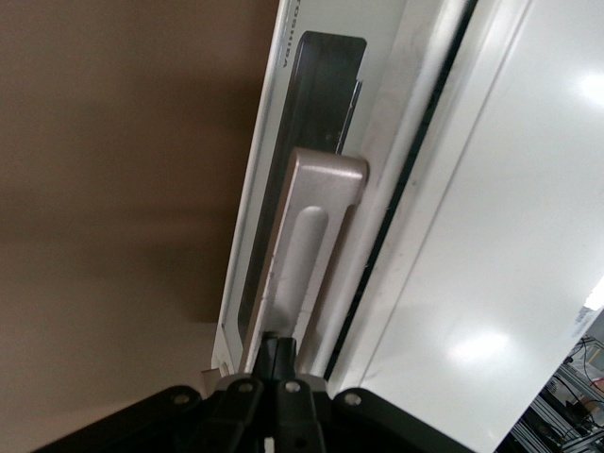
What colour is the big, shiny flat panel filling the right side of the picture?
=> The big shiny panel is white.
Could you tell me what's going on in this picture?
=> A robot gripper is near a handle mounted over a dark recess on what looks like an appliance. A smooth, shiny panel fills much of the right side, and a plain brown surface is on the left. Some cables and metal framing show in the lower right corner.
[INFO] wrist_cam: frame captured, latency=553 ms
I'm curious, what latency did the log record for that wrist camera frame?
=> The log recorded a latency of 553 ms.
At what distance from the camera does the spot near <274, 180> appear? I need it in inches. Digits only.
=> 9.6
Which is nearer in depth, point <116, 190> or point <84, 92>?
=> point <84, 92>
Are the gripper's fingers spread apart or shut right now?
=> The gripper looks closed, with its fingertips together.
